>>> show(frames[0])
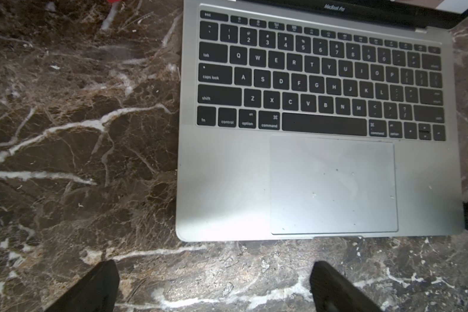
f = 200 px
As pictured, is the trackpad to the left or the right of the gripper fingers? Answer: Right
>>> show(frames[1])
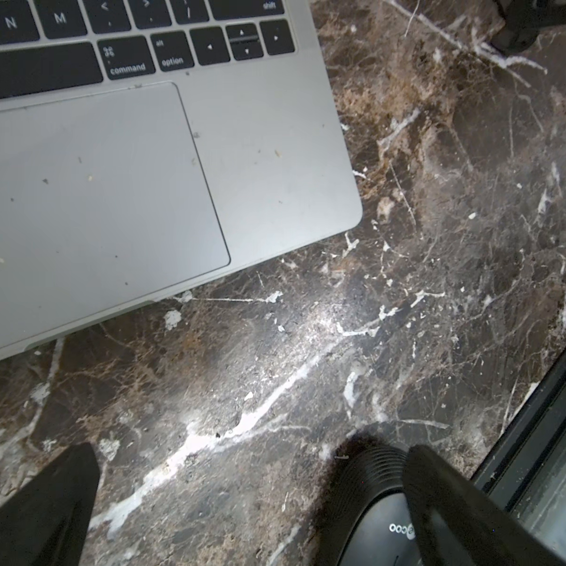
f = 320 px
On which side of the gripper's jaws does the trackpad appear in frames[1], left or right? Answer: Left
